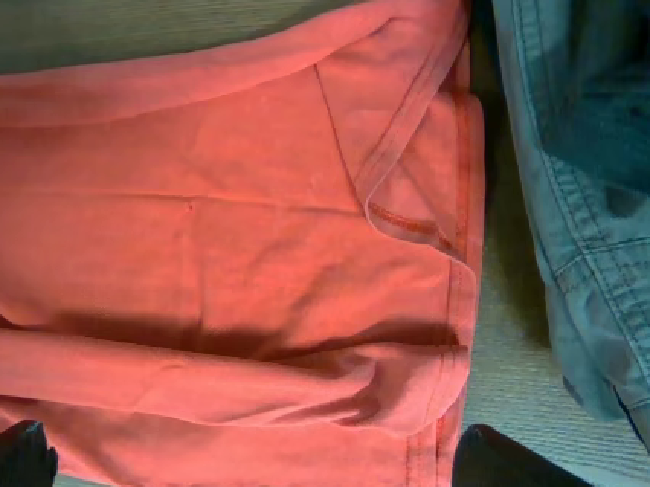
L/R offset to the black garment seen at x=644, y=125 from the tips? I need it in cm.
Approximately 15.2 cm right.
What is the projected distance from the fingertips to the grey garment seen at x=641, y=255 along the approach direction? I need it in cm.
11.1 cm more.
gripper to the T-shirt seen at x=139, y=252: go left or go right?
Left, judging by the image.
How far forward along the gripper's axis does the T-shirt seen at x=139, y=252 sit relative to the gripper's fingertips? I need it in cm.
Still 21.6 cm.
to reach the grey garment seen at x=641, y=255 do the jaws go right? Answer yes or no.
Yes
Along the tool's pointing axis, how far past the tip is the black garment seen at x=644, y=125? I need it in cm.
That'd be 12.5 cm.
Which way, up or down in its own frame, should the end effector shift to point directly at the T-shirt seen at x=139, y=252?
Go down.
